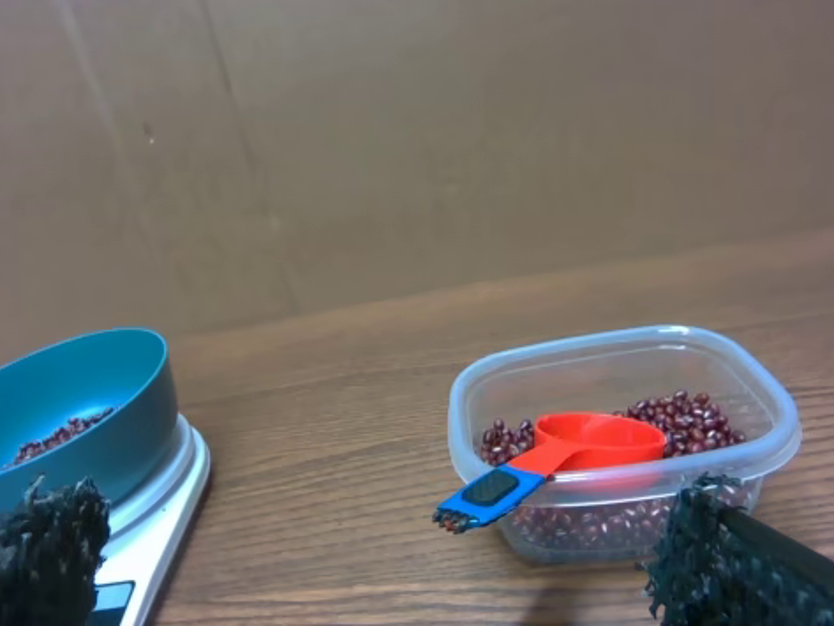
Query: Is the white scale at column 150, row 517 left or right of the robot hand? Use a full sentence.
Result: Relative to the end effector, the white scale at column 150, row 517 falls on the left.
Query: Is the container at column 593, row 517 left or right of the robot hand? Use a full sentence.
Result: Relative to the end effector, the container at column 593, row 517 falls on the right.
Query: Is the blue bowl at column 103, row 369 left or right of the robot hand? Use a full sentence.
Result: Relative to the end effector, the blue bowl at column 103, row 369 falls on the left.
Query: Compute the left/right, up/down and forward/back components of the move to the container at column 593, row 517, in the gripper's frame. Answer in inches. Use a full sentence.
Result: In the gripper's frame, the offset from the fingertips to the container at column 593, row 517 is 3.6 in to the right, 4.9 in down and 4.9 in forward.
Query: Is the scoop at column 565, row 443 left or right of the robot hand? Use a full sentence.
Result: Relative to the end effector, the scoop at column 565, row 443 falls on the right.
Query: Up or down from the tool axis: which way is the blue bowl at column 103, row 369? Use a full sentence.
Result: In the end effector's frame, the vertical direction toward the blue bowl at column 103, row 369 is down.
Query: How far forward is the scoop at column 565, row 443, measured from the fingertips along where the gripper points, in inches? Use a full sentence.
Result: Looking down the gripper's axis, the fingertips are behind the scoop at column 565, row 443 by 5.9 in.
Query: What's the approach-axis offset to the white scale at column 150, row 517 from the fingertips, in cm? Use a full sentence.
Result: The forward distance from the fingertips along the gripper's axis to the white scale at column 150, row 517 is 19.7 cm.
